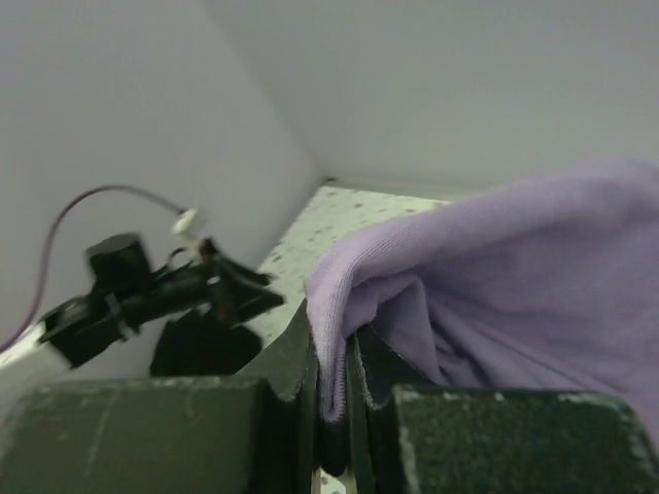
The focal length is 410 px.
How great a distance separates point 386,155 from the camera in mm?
891

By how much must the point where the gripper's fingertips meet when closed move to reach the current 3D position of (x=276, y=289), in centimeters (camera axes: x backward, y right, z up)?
(-79.4, -14.1, -6.7)

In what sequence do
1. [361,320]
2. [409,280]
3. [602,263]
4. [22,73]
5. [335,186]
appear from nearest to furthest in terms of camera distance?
[361,320] < [409,280] < [602,263] < [22,73] < [335,186]

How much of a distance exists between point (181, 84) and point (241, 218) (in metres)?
0.326

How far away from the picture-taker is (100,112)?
0.755 metres

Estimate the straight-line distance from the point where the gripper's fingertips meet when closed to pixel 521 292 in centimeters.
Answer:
8.5

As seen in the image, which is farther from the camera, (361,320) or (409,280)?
(409,280)

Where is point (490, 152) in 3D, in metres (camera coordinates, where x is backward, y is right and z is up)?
(-0.709, 0.269, 0.177)

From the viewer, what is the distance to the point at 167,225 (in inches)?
34.68

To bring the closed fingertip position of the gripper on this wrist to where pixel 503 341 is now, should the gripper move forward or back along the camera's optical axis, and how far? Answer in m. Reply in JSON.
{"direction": "forward", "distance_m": 0.028}

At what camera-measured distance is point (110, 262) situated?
1.598ft

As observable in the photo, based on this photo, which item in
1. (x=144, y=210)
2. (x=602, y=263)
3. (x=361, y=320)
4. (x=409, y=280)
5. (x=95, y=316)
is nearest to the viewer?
(x=361, y=320)

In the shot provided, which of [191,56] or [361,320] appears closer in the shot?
[361,320]

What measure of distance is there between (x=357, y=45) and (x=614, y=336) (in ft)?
2.112

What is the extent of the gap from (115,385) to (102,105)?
88.5cm

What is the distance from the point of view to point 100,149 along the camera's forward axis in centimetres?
76.8

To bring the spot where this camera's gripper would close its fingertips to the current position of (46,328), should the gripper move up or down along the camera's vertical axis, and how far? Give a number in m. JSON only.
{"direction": "down", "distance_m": 0.074}

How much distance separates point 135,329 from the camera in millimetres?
535

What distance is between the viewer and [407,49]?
63.5 cm

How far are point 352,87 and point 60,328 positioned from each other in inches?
24.50

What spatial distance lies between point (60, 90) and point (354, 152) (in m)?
0.587

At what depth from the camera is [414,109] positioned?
73.0 centimetres

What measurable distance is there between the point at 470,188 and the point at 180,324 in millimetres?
697

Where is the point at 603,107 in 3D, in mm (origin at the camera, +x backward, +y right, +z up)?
(-530, 353, 193)

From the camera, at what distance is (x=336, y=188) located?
1.068m

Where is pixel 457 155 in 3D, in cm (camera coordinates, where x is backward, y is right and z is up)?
(-76.1, 22.6, 18.3)

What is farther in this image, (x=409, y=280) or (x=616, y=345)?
(x=616, y=345)
